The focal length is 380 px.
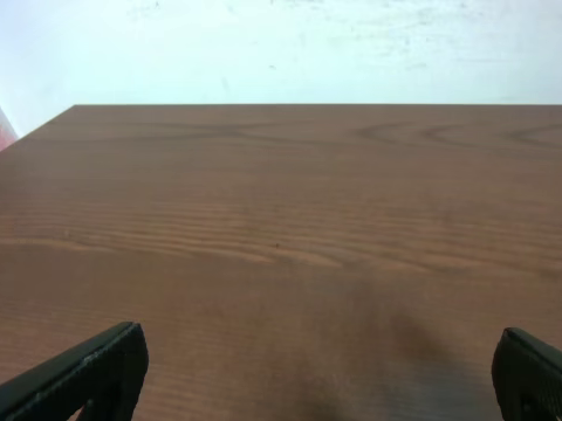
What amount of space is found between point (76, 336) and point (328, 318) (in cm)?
19.2

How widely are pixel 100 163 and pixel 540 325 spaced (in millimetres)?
523

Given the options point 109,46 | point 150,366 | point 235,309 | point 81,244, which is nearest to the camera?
point 150,366

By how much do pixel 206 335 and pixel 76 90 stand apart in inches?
23.89

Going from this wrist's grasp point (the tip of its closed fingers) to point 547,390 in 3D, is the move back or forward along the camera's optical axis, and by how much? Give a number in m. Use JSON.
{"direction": "back", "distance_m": 0.026}

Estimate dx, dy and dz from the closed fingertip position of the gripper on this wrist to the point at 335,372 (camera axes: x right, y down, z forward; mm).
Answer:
(28, 74, 154)

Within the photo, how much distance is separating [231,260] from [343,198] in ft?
0.444

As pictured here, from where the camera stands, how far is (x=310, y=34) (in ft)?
1.857

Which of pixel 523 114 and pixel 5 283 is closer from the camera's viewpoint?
pixel 5 283

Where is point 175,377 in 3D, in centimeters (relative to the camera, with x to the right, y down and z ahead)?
(-7.1, 11.3, 26.3)

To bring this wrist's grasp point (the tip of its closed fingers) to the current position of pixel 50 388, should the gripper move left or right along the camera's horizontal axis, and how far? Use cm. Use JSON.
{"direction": "left", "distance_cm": 4.7}

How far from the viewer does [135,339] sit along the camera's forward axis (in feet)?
0.311

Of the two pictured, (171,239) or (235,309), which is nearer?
(235,309)

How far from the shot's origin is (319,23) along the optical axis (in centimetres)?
55.5

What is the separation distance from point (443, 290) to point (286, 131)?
327 mm

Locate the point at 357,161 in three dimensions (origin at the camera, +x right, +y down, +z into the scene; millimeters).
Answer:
(93, -59, 454)

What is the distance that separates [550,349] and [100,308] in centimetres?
32.3

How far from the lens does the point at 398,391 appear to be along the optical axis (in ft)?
0.764

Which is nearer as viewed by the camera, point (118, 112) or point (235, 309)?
point (235, 309)

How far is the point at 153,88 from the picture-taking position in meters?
0.674

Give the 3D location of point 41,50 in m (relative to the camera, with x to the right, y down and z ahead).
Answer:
(-0.401, -0.270, 0.677)

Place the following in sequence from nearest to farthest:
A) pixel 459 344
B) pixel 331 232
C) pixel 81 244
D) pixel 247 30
pixel 459 344 → pixel 331 232 → pixel 81 244 → pixel 247 30

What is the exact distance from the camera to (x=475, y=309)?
0.271m

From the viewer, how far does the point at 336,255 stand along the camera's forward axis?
334 mm

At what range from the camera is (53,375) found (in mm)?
69

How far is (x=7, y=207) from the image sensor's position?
1.519 ft

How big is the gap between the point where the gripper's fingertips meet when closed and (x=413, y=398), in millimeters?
174
